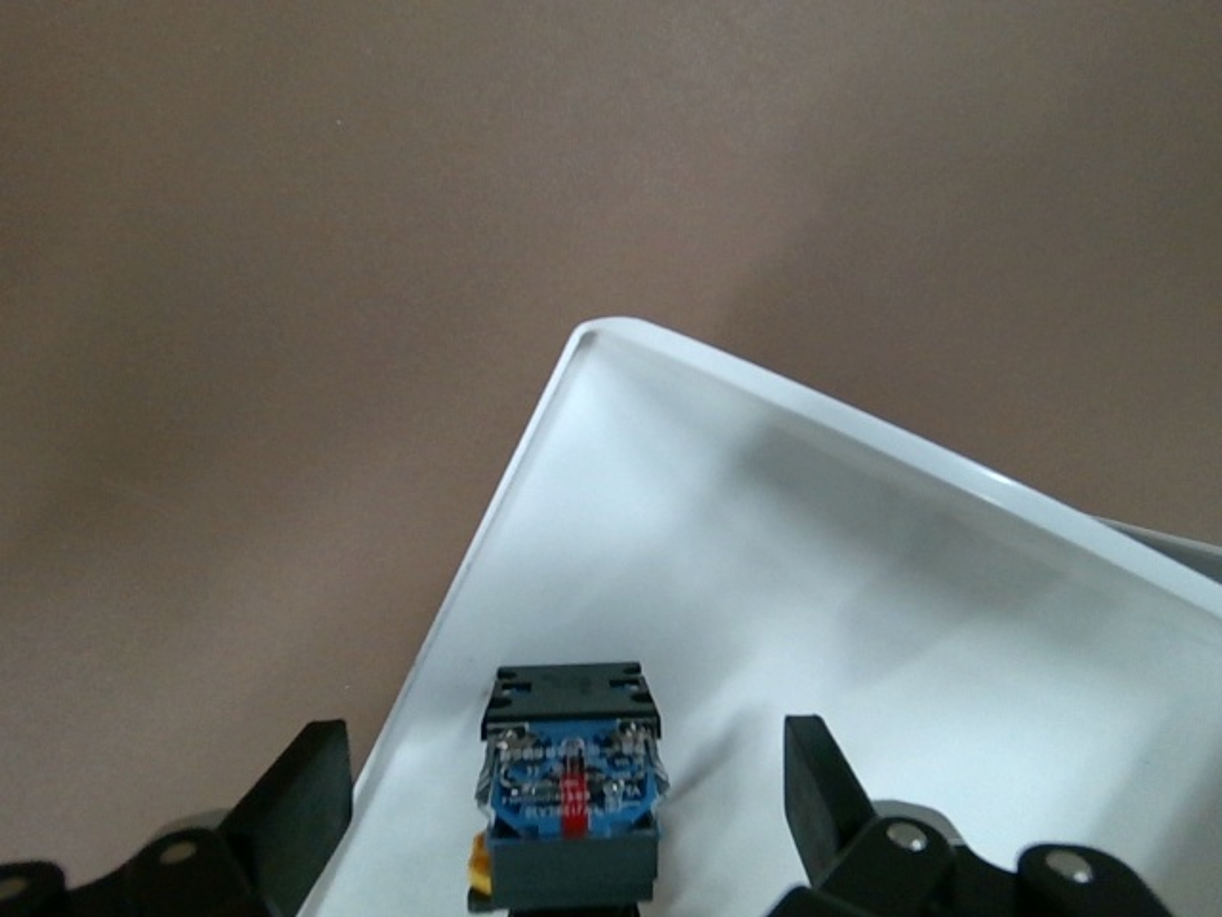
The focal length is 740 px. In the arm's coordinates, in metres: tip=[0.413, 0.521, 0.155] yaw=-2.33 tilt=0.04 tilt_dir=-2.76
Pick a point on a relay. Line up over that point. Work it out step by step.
Relay: pixel (568, 774)
Where the gripper would land: (566, 730)
Gap right in the picture ~ 0.001 m
Gap up in the picture ~ -0.004 m
Picture right, in the arm's axes = (cos(yaw), sin(yaw)) = (cos(-2.33), sin(-2.33)) = (-0.688, -0.725)
Picture up, in the arm's axes = (-sin(yaw), cos(yaw)) = (0.725, -0.688)
Move = gap right * picture right + gap up * picture up = 0.001 * (-0.688, -0.725) + (-0.004) * (0.725, -0.688) = (-0.004, 0.002) m
Target = tip + move = (0.413, 0.521) + (-0.004, 0.002) = (0.409, 0.523) m
Distance to move = sqrt((-0.004)**2 + 0.002**2) = 0.004 m
Lined up before the move (within 0.02 m)? 0.004 < 0.02, so yes
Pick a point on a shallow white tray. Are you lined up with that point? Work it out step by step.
Shallow white tray: pixel (802, 572)
Where the gripper would land: (566, 730)
Gap right in the picture ~ 0.066 m
Gap up in the picture ~ 0.022 m
Picture right, in the arm's axes = (cos(yaw), sin(yaw)) = (cos(-2.33), sin(-2.33)) = (-0.688, -0.725)
Picture up, in the arm's axes = (-sin(yaw), cos(yaw)) = (0.725, -0.688)
Move = gap right * picture right + gap up * picture up = 0.066 * (-0.688, -0.725) + 0.022 * (0.725, -0.688) = (-0.029, -0.063) m
Target = tip + move = (0.413, 0.521) + (-0.029, -0.063) = (0.384, 0.458) m
Distance to move = sqrt((-0.029)**2 + (-0.063)**2) = 0.069 m
Lined up (within 0.02 m)? 0.069 >= 0.02, so no
